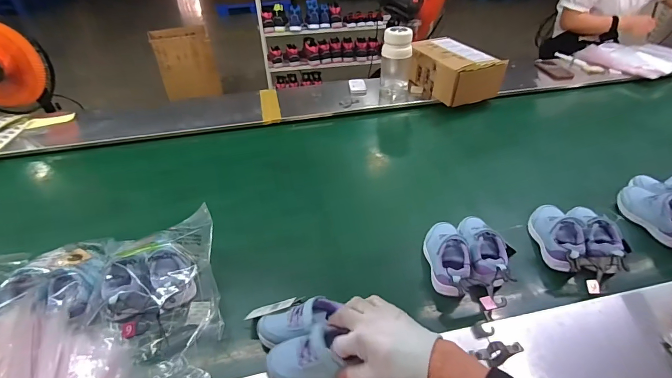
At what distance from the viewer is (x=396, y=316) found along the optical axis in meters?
0.43

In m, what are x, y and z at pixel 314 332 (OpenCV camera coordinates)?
(-0.028, 0.187, 0.448)

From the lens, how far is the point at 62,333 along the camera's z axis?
0.35 meters

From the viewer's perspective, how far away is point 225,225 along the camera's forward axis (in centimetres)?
71.4

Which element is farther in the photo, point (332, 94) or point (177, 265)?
point (332, 94)

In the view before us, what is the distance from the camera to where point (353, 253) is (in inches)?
28.47

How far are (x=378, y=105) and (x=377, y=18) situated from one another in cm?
124.7

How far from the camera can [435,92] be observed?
1139mm

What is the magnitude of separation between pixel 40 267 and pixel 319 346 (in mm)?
507

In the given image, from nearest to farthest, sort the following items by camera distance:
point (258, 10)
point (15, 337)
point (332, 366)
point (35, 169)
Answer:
point (15, 337)
point (332, 366)
point (35, 169)
point (258, 10)

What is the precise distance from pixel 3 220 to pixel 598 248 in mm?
1388

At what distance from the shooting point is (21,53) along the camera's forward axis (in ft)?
3.71

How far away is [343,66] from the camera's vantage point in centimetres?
229.6

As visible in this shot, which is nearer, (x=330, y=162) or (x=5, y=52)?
(x=330, y=162)

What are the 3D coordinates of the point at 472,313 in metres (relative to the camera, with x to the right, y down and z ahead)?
(0.230, 0.209, 0.579)

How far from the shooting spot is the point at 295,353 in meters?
0.47

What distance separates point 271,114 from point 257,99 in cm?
10.8

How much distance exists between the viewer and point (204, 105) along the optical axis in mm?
1113

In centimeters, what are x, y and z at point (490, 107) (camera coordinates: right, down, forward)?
(51.7, -27.2, 114.8)

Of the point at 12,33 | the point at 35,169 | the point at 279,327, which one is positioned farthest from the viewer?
the point at 12,33

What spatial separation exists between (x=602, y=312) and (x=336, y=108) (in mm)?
850

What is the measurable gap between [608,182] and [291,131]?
84.0 cm

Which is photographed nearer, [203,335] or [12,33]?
[203,335]
